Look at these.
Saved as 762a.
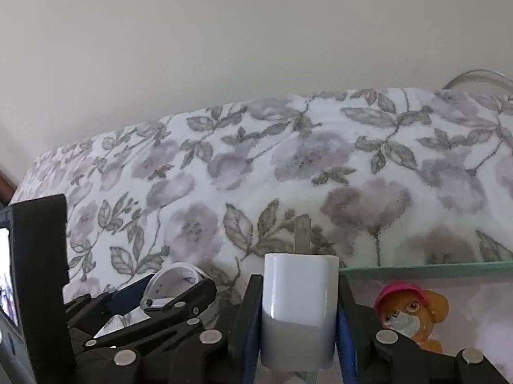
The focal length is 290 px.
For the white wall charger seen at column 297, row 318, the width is 2.6 centimeters.
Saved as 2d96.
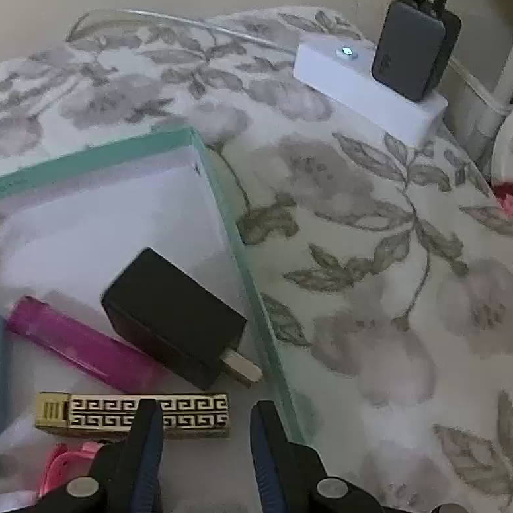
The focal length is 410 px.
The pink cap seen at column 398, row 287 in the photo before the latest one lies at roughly 14.7 centimeters from the camera.
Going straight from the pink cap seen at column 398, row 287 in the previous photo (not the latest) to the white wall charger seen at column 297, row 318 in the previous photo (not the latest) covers 7.6 centimeters.
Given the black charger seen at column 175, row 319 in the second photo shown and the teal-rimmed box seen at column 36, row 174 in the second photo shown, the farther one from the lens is the teal-rimmed box.
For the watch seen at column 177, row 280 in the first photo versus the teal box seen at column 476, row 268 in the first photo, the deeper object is the watch.
